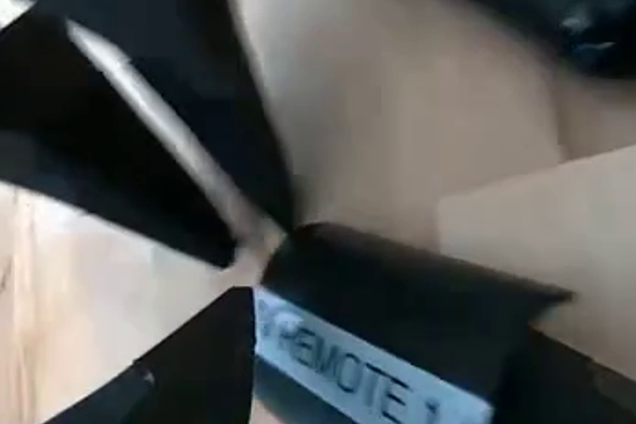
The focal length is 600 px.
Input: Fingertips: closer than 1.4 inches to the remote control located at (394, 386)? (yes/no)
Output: yes
